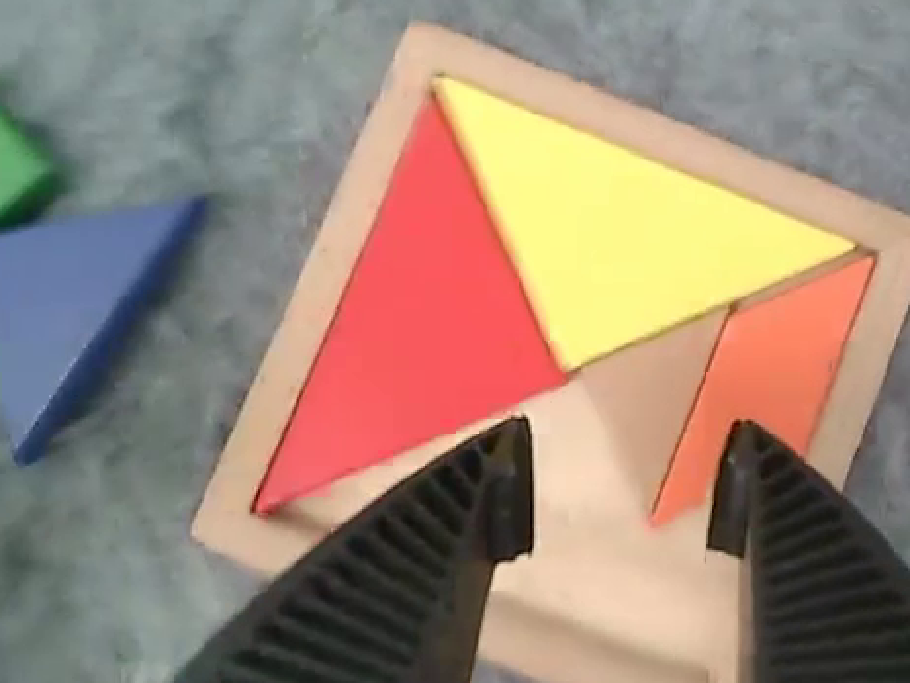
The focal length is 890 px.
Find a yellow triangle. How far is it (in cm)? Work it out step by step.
Pixel: (611, 222)
Edge pixels: (562, 369), (647, 158)
Apparent size = sqrt((647 - 562)^2 + (369 - 158)^2) = 227 px
Real size: about 4.9 cm
Depth = focal length * real size / apparent size = 890 * 4.9 / 227 = 19.2 cm
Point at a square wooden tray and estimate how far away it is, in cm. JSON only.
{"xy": [601, 633], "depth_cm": 18.9}
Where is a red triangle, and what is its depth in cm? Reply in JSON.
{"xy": [415, 331], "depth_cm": 18.8}
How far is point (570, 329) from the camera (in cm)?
18.8
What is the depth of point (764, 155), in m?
0.202
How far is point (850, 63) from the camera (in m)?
0.204
